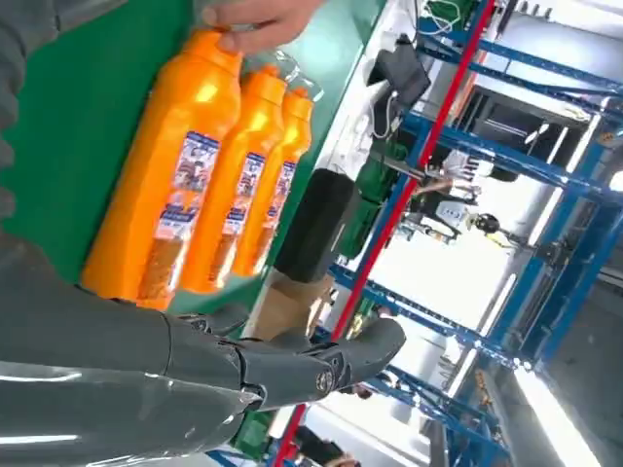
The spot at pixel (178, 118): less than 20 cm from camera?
nope
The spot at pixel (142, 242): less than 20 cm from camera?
nope
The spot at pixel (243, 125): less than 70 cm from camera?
yep
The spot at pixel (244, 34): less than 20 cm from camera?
nope
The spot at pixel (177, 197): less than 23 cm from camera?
nope
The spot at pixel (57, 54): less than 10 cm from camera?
nope
